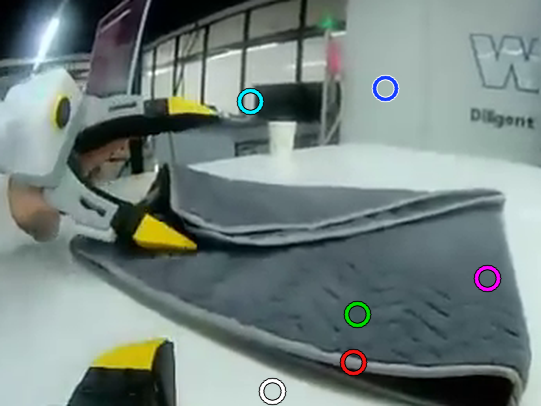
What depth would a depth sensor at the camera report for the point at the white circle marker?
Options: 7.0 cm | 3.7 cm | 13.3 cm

13.3 cm

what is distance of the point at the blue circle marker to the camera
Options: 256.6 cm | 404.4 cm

256.6 cm

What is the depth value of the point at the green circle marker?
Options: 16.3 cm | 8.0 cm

16.3 cm

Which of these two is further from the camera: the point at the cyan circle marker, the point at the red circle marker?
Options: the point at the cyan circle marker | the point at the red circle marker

the point at the cyan circle marker

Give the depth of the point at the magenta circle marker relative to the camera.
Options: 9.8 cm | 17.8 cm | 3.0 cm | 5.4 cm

17.8 cm

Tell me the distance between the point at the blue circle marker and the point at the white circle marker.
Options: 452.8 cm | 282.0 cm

282.0 cm

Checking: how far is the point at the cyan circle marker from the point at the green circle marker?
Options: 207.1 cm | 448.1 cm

448.1 cm

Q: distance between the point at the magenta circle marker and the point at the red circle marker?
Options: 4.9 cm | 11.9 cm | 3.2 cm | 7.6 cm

11.9 cm

